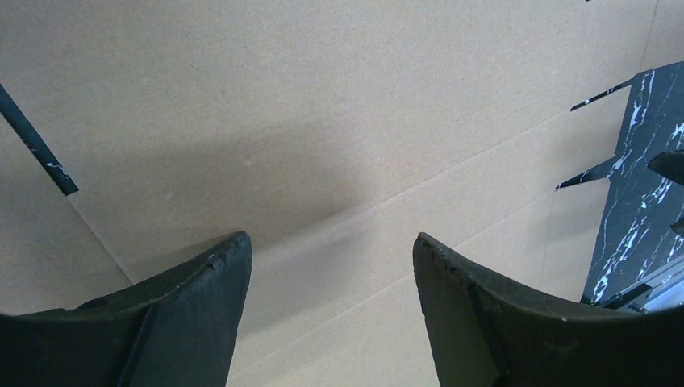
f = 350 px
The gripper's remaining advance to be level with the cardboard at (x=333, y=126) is 1.3 inches.
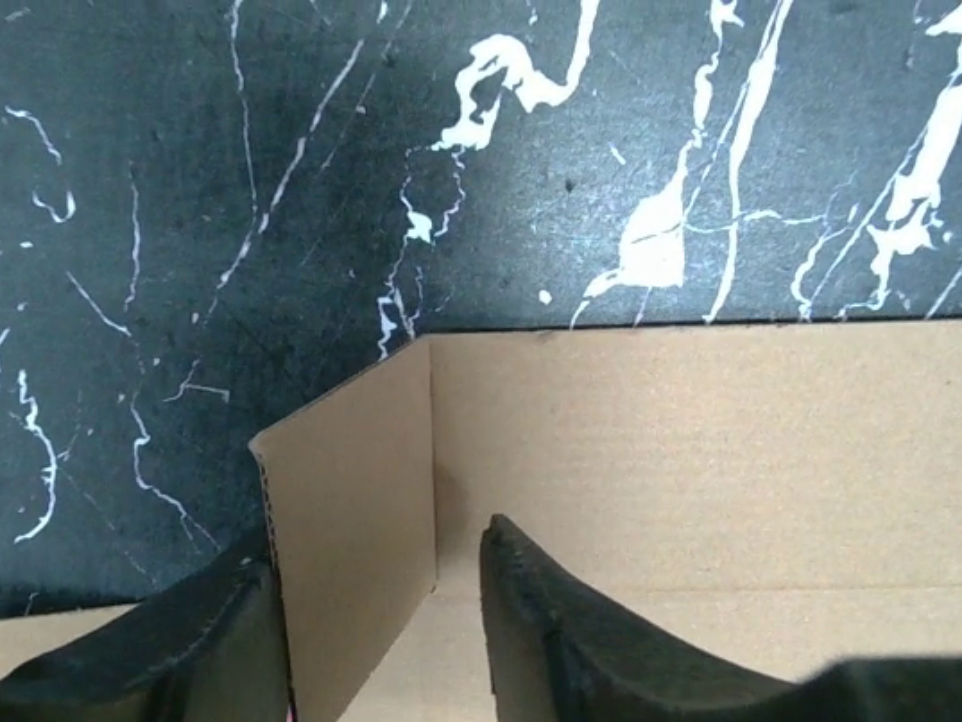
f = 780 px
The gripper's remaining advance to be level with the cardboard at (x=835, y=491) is 0.5 inches.
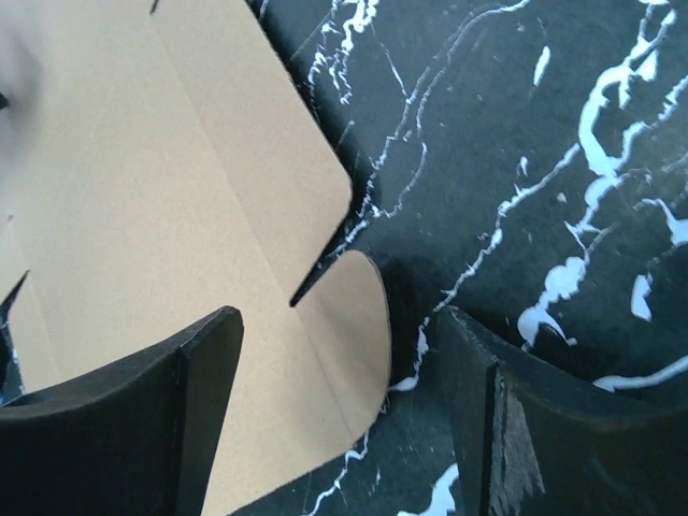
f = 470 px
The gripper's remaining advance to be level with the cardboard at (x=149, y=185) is 4.6 inches.
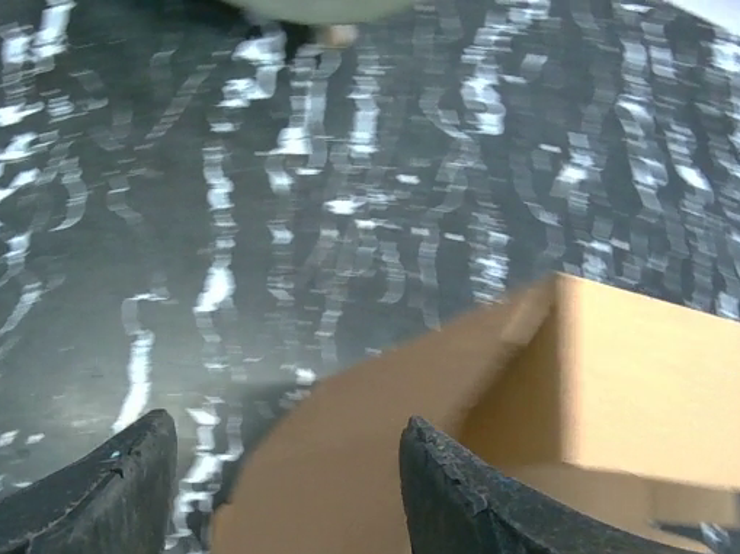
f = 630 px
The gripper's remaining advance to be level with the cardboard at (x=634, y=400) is 1.2 inches.
